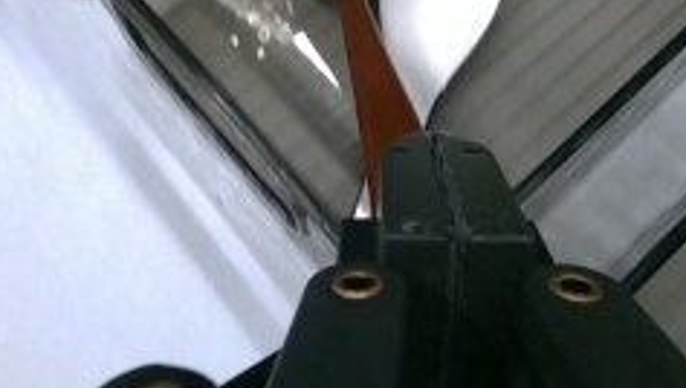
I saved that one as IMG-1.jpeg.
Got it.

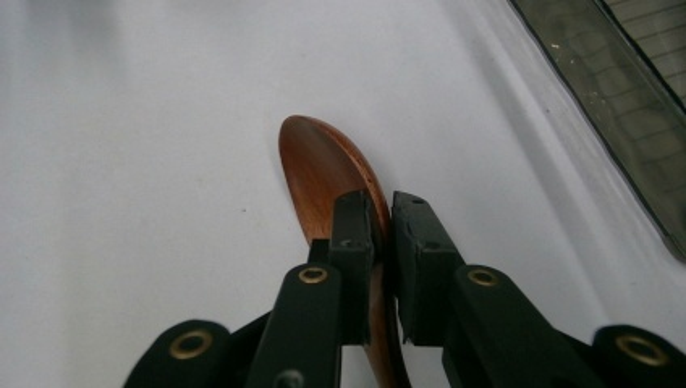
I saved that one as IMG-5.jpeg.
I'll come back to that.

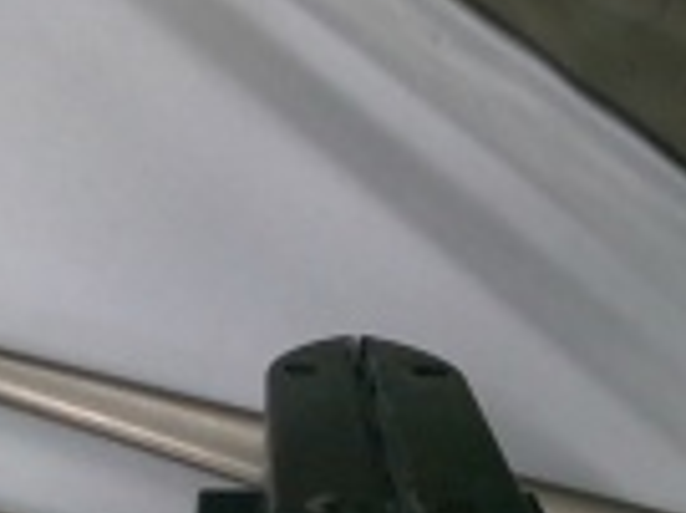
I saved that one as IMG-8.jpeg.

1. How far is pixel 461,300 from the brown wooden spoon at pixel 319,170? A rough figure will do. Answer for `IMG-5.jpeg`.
approximately 6 cm
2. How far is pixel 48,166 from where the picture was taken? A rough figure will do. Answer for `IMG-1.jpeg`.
approximately 22 cm
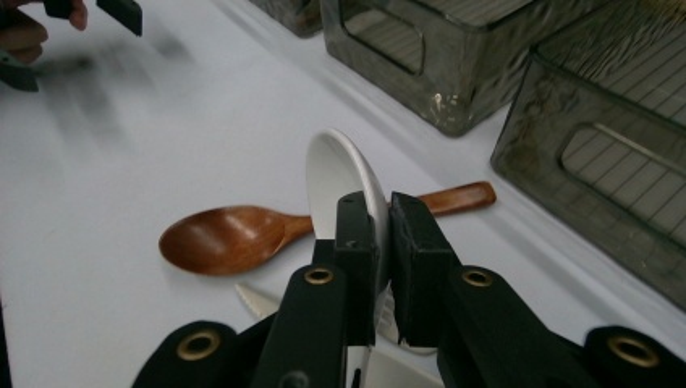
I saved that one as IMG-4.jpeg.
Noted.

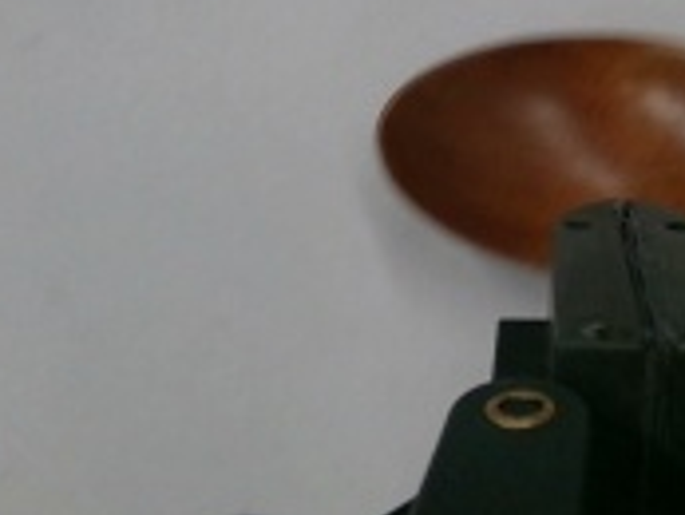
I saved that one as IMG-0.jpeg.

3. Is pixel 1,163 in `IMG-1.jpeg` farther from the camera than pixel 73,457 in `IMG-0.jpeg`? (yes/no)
yes
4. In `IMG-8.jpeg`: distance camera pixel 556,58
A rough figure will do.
approximately 15 cm
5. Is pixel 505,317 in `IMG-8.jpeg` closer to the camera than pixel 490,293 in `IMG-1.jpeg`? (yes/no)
no
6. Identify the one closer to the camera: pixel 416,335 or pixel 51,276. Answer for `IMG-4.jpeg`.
pixel 416,335
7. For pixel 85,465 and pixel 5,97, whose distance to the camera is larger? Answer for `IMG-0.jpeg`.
pixel 5,97
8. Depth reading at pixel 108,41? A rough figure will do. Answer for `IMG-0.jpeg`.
approximately 18 cm
